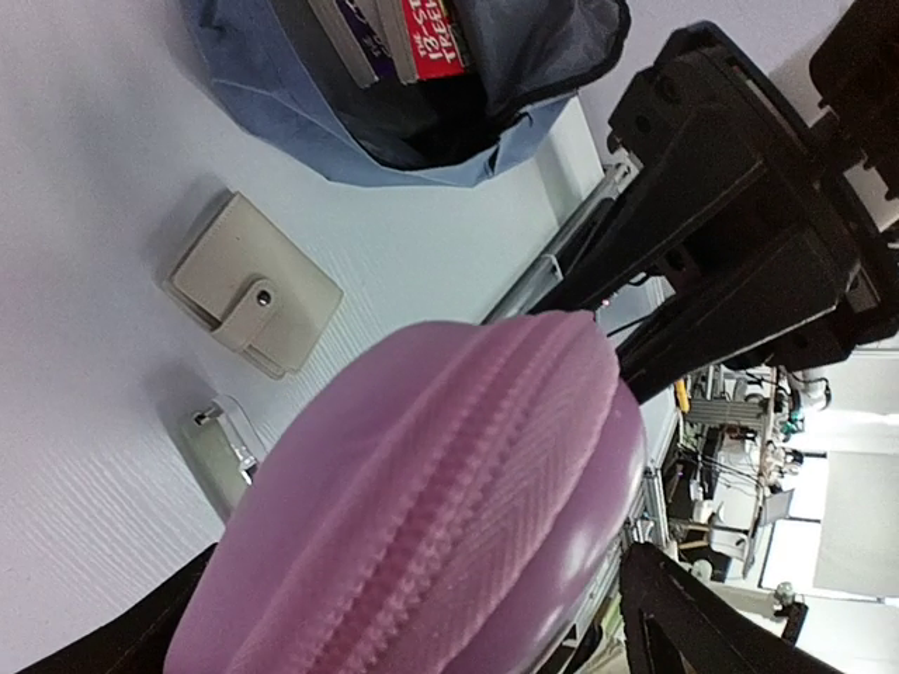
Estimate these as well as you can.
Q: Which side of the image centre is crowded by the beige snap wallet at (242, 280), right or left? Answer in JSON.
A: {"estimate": "left"}
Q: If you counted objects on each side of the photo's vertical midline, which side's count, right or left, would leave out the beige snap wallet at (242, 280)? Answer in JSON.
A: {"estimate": "right"}
